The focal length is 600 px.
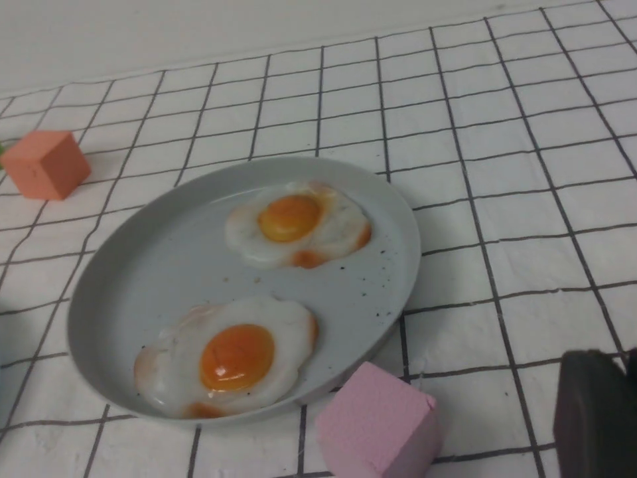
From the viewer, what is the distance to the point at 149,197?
1.376 feet

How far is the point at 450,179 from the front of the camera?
369mm

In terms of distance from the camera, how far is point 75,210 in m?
0.43

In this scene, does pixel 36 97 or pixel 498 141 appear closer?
pixel 498 141

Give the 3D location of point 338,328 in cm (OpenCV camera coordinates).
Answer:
(1.0, 4.5, 29.8)

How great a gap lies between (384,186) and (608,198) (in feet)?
0.41

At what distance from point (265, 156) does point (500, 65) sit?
0.20m

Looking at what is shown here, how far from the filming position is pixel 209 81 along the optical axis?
0.53 m

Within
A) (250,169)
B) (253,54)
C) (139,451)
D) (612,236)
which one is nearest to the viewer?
(139,451)

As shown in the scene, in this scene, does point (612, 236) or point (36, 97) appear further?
point (36, 97)

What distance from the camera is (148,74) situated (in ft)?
1.86

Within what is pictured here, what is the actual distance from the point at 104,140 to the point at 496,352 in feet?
1.17

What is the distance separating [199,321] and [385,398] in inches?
4.91

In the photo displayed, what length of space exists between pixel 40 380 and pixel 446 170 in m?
0.26

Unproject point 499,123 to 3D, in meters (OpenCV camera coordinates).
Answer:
(0.123, -0.079, 0.402)

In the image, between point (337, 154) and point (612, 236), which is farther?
point (337, 154)

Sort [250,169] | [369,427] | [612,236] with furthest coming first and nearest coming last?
[250,169]
[612,236]
[369,427]

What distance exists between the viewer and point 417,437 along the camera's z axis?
0.22 meters

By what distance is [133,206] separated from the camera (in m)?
0.41

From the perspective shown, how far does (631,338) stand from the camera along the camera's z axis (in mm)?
260

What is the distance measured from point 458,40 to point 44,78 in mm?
379

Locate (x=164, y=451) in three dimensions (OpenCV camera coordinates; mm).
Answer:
(-68, 94, 272)

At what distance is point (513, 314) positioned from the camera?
0.28m
